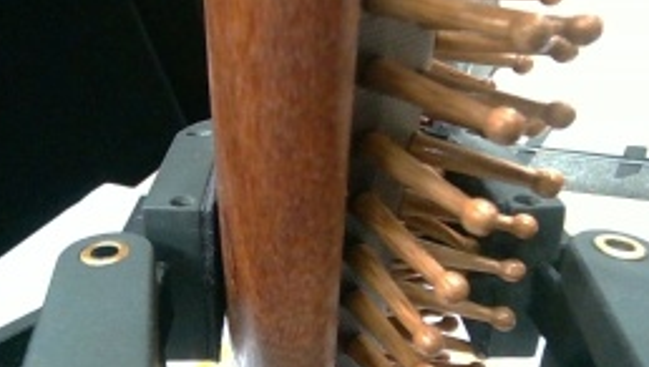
The photo places the wooden hairbrush at [282, 126] at a depth of 0.061 meters.
The spot at pixel [532, 285] is at a depth of 0.088 meters.
Of the spot at pixel [335, 157] and the spot at pixel [526, 275], the camera is closer to the spot at pixel [335, 157].
The vector from the spot at pixel [615, 157] to the spot at pixel [413, 353] has a length of 1.635 meters.
In this image, the depth of the spot at pixel [615, 157] is roughly 1.522 meters.
The z-distance from the camera to the spot at pixel [413, 353] is 0.082 meters.
The wooden hairbrush at [282, 126] and the spot at pixel [526, 275] sit about 0.049 meters from each other.
